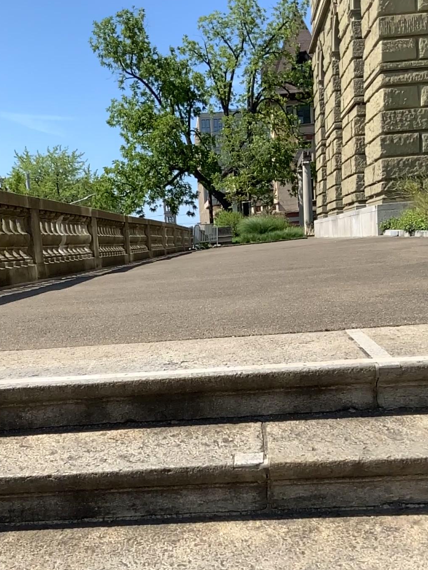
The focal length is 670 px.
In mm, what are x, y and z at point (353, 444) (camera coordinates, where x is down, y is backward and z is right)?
(392, -1622, 342)

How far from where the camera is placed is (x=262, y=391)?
1875 millimetres

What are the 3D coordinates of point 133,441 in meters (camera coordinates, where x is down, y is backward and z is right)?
(0.40, -1.71, -0.21)

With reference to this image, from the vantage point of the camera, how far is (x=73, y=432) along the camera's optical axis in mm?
1822

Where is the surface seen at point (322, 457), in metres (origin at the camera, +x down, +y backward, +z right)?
(0.41, -1.56, 0.26)

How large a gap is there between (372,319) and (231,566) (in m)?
1.38

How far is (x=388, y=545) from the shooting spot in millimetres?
1396

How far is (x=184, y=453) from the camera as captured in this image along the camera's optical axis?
1630 mm

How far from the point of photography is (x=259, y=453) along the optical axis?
1.60 metres

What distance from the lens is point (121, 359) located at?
6.67ft

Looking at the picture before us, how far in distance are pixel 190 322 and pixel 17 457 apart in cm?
114

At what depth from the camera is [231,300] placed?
10.5ft

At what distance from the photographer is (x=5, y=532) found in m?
1.59

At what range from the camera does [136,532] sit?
153cm
